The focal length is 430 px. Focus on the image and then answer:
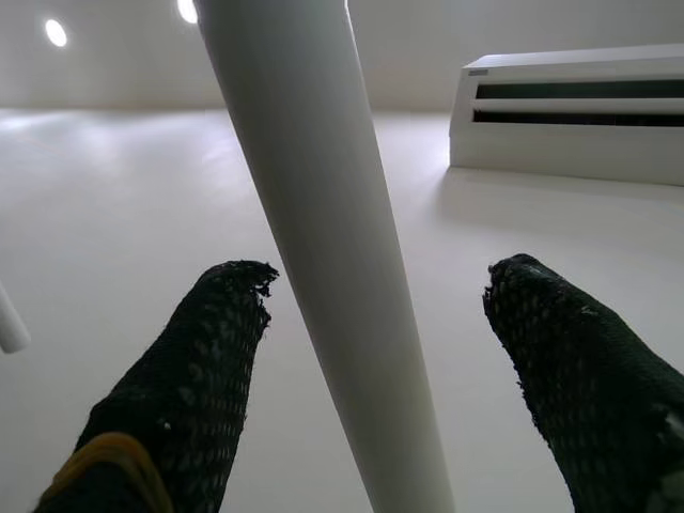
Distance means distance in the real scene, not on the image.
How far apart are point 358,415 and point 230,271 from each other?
0.044 m

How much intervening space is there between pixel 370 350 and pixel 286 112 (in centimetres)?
5.1

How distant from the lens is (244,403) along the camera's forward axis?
0.260 feet

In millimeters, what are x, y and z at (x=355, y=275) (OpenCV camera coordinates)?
(2, 4, 85)

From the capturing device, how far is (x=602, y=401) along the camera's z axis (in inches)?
2.42

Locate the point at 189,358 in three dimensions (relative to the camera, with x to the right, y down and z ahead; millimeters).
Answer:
(-23, 15, 64)

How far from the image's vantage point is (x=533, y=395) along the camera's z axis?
80mm

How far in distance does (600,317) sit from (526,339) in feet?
0.052

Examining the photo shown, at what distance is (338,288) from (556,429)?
0.045m

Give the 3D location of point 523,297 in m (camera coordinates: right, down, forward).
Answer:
(0.035, 0.009, 0.084)

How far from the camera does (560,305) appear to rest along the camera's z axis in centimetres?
7.5

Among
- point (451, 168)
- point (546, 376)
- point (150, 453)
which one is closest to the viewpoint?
point (150, 453)

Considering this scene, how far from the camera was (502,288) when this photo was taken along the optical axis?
9.1 cm

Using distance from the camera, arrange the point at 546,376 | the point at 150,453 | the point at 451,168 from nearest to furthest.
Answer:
the point at 150,453 < the point at 546,376 < the point at 451,168

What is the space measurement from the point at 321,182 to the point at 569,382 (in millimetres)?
52

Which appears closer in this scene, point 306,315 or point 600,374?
point 600,374

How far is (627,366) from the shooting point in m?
0.061

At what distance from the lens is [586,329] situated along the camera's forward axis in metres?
0.068

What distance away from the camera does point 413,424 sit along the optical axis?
0.331 ft

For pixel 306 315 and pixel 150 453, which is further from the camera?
pixel 306 315

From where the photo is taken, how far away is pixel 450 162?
528mm

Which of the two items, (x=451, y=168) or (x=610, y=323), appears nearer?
(x=610, y=323)

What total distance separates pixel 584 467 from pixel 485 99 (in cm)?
48.9
